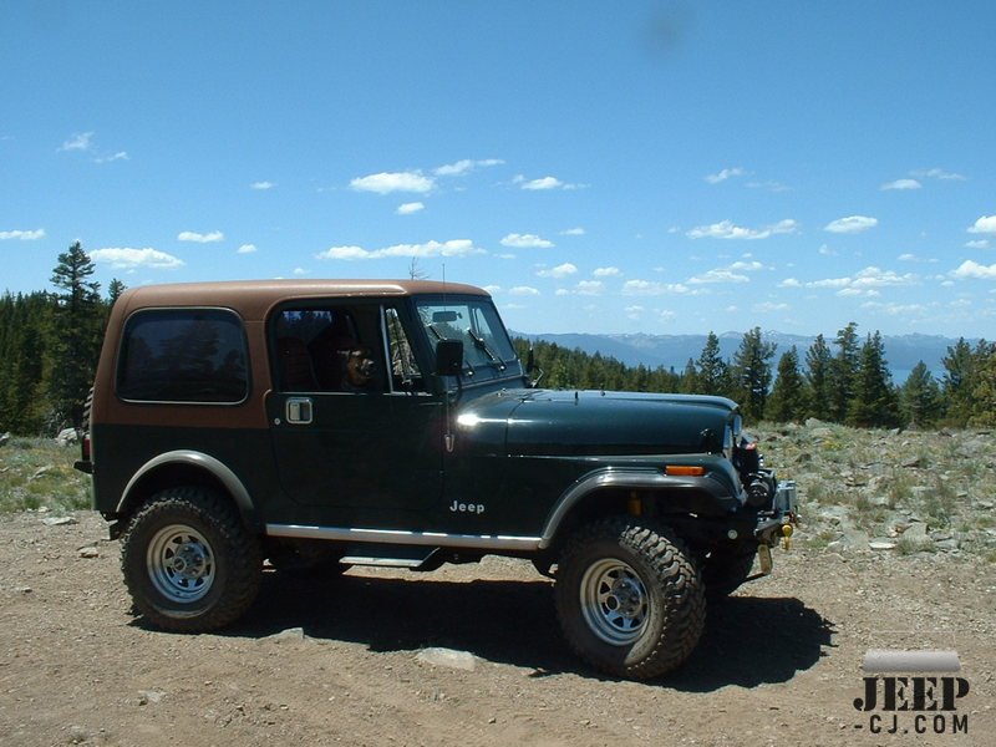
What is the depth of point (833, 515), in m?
9.656
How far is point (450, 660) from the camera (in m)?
5.809
